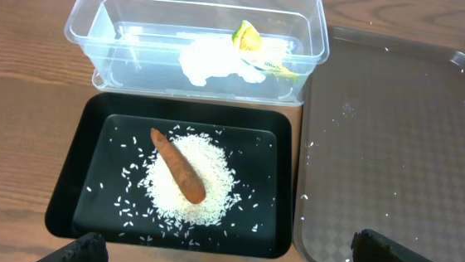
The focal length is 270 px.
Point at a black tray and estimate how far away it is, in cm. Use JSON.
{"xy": [81, 212], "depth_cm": 32.8}
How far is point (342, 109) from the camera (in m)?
0.418
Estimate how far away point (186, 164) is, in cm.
33.6
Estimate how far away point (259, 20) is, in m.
0.419
